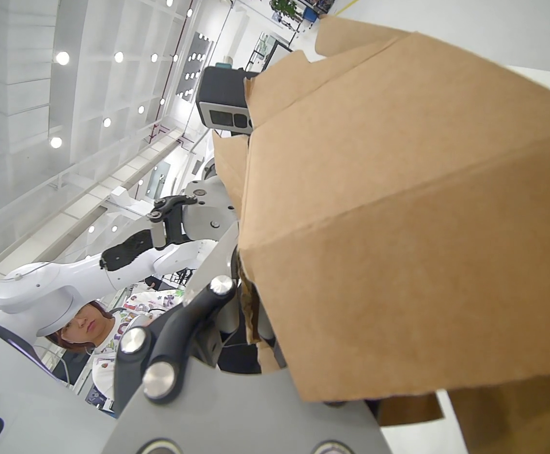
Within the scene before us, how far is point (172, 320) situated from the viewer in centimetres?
7.1

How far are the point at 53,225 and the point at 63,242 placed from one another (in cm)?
38.7

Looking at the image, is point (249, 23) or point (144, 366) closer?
point (144, 366)

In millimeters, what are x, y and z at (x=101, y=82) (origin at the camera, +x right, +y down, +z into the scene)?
(-3285, -2738, 3884)

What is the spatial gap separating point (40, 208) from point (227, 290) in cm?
565.5

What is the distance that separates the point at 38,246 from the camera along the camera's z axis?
3.609 metres

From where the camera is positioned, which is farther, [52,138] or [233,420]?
[52,138]

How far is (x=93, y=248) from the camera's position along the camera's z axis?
14.769 ft

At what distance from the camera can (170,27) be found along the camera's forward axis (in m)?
4.620

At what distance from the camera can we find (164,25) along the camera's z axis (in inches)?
176.76

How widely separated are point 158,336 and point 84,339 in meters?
0.991

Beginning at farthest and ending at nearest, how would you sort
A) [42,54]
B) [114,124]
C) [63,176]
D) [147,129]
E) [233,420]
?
[147,129]
[114,124]
[63,176]
[42,54]
[233,420]

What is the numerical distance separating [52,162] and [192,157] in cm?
283.7

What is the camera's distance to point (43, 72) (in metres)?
3.025

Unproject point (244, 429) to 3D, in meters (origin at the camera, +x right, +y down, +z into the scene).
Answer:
(-0.007, 0.047, 0.052)

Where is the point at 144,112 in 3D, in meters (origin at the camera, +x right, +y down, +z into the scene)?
(-3.199, -2.846, 5.284)

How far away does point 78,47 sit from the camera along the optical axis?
3.155m

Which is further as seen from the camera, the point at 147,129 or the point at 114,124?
the point at 147,129

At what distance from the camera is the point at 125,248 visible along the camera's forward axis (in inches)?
6.19

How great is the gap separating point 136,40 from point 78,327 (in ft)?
18.748

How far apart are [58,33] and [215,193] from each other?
5326 millimetres

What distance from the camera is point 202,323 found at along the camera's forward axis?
73 millimetres

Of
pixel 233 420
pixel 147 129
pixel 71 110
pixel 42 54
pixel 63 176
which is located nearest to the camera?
pixel 233 420
